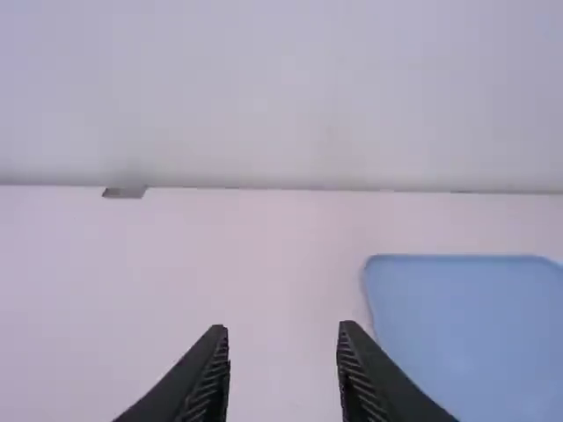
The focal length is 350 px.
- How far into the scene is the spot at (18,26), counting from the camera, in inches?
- 17.4 inches
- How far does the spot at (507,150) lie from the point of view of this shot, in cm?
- 55.9 centimeters
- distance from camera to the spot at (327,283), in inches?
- 16.8 inches
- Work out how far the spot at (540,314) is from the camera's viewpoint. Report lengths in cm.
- 40.0 centimeters
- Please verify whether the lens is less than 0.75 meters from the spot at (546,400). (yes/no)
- yes
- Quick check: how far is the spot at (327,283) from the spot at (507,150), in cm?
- 38.8 centimeters
